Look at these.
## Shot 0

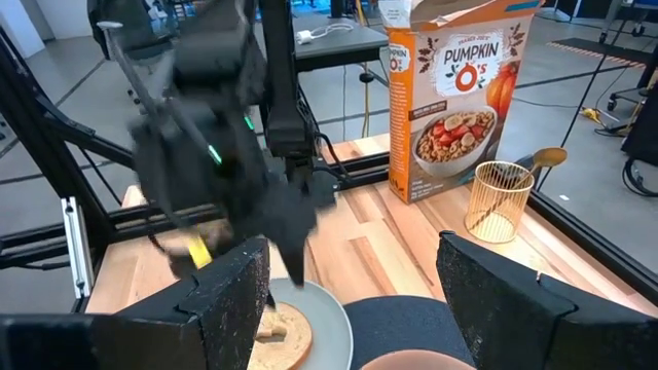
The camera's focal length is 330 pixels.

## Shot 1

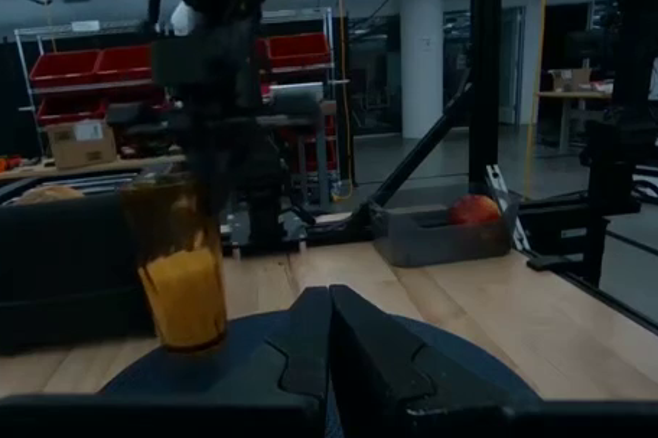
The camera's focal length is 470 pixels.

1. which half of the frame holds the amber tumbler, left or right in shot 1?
left
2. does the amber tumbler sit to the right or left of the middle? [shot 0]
right
